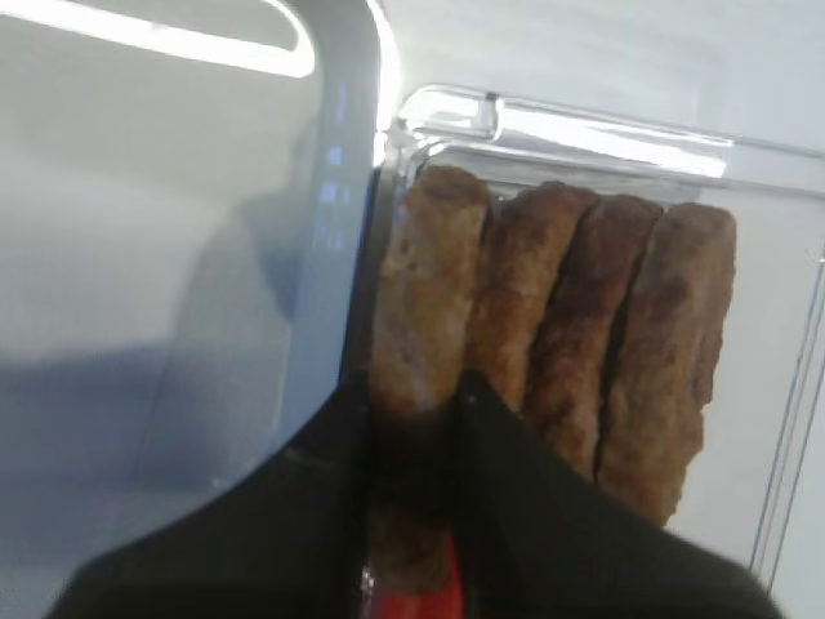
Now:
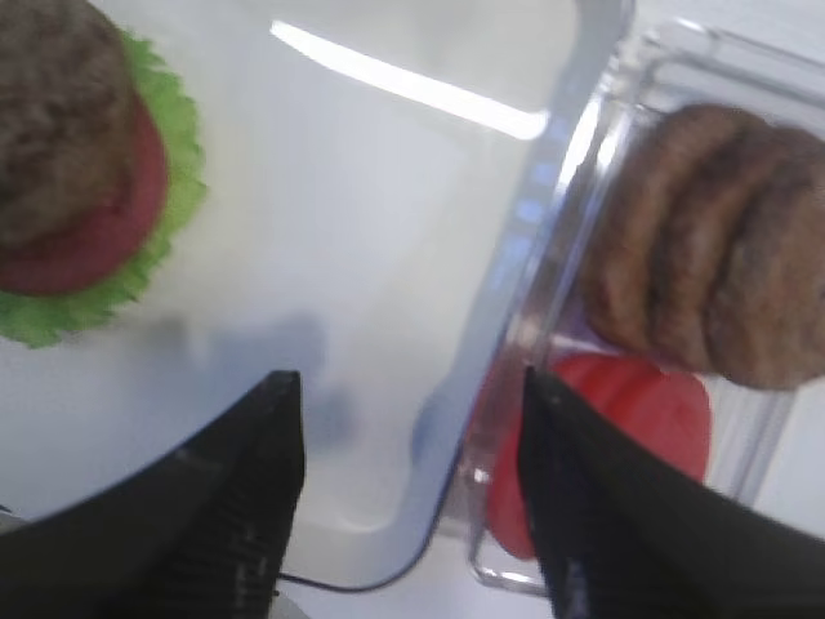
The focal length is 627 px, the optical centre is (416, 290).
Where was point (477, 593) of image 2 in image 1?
out of view
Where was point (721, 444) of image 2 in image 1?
hidden
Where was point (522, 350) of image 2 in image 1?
hidden
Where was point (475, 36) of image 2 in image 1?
[194, 98]
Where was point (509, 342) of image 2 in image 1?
hidden
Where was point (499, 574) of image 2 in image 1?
out of view
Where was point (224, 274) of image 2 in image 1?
out of view
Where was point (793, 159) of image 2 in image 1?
[652, 254]
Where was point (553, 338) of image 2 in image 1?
hidden
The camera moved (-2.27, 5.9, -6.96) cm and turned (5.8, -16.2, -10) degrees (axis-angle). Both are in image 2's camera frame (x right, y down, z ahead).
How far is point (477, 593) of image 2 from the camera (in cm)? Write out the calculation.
Match in image 1: out of view, so can't triangulate
Depth ≈ 26.7 cm
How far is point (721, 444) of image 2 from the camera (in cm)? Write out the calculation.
Match in image 1: hidden, so can't triangulate
Depth ≈ 26.3 cm
